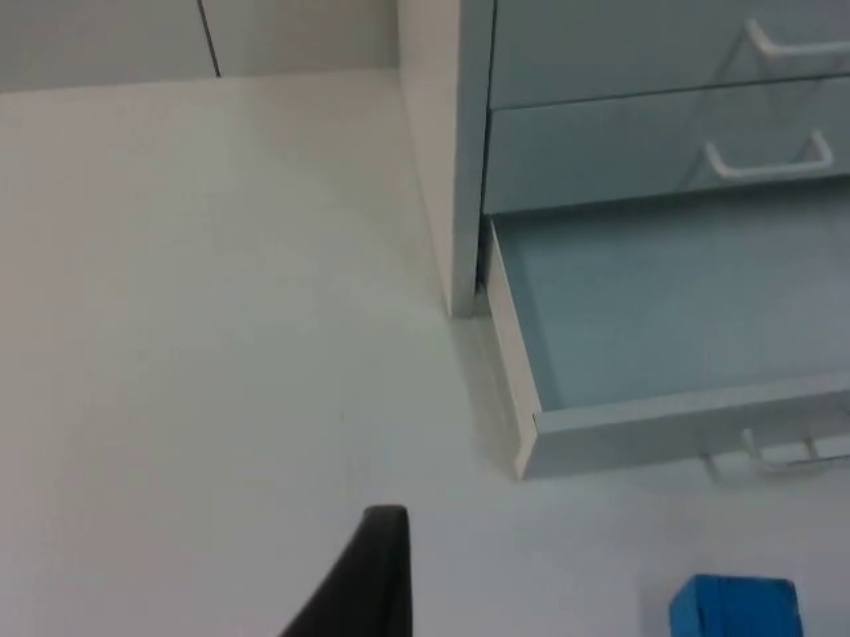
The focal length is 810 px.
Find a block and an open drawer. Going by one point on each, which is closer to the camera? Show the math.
Block: at (733, 608), depth ~ 38.6 cm
Open drawer: at (663, 426), depth ~ 43.4 cm
Comparison: 38.6 < 43.4
Closer: block
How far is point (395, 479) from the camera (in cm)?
47.8
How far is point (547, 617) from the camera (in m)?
0.432
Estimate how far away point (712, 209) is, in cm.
56.8
